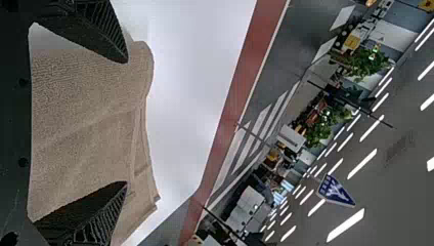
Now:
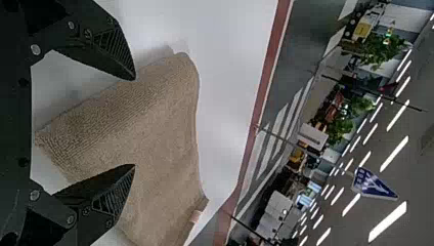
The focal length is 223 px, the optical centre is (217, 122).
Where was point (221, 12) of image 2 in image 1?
[185, 47]
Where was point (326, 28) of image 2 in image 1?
[318, 35]
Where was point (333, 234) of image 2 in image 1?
[297, 231]
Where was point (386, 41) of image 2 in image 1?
[371, 56]
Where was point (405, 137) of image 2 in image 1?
[374, 150]
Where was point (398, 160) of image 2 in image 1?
[365, 170]
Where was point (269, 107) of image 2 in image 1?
[252, 105]
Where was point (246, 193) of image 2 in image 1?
[220, 185]
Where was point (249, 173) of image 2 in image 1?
[225, 167]
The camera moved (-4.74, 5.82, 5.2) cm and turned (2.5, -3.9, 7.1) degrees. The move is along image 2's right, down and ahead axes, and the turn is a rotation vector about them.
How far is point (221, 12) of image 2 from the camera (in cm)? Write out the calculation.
In image 1: (185, 47)
Lens distortion: small
Corrected for the turn = (185, 47) rotated by (-2.5, 3.9, -7.1) degrees = (192, 62)
Shift in y = 62 - 12 = 50 px
Pixels from centre = 62 - 122 = -60 px
Depth = (focal length * move down - pixels from centre * move ahead) / shift = (223 * 5.82 - (-60) * 5.2) / 50 = (1297.86 - (-312)) / 50 = 1609.86 / 50 = 32.2 cm
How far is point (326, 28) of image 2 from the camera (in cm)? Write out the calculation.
In image 1: (318, 35)
Lens distortion: small
Corrected for the turn = (318, 35) rotated by (-2.5, 3.9, -7.1) degrees = (324, 31)
Shift in y = 31 - 28 = 3 px, too small to triangulate
Depth: about 493.4 cm
